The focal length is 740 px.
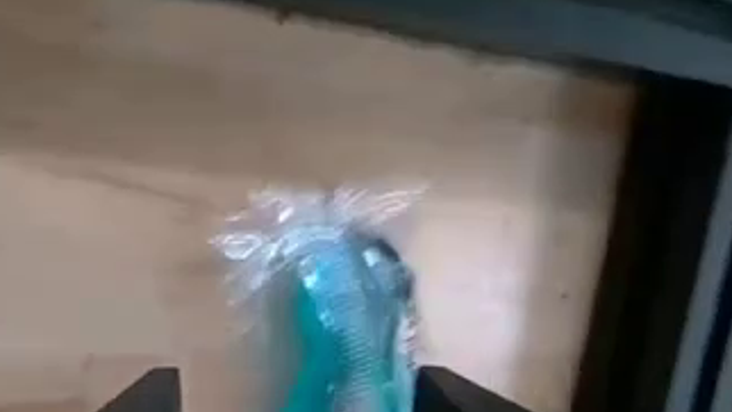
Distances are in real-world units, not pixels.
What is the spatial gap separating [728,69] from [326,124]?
0.230 feet

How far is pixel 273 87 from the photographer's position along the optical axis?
0.378 ft

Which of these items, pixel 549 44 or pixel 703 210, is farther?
pixel 703 210

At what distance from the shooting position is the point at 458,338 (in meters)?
0.141

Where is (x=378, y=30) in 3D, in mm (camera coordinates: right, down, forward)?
(1, -28, 124)

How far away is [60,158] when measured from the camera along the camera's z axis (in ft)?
0.327

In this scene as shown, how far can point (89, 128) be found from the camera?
0.101m

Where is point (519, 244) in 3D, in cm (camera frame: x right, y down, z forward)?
(2.8, 0.8, 14.5)

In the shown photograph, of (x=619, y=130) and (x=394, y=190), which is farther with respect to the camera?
(x=619, y=130)

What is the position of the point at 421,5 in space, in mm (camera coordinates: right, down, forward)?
(7, -28, 108)

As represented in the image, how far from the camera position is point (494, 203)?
0.463 feet

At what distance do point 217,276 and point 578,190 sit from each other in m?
0.074

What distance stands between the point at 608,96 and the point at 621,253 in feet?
0.102

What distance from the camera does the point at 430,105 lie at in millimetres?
131

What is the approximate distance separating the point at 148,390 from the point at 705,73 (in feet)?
0.345

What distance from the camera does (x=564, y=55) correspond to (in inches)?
4.96

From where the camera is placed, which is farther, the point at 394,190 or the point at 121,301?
the point at 394,190

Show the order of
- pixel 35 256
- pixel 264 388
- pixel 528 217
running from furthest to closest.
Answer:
pixel 528 217 > pixel 264 388 > pixel 35 256

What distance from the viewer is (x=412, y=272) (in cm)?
13.3

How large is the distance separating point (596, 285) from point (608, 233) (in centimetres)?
1.1

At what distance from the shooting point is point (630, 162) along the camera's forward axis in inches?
6.14

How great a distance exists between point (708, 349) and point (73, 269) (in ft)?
0.397

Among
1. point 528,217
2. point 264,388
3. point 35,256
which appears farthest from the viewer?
point 528,217
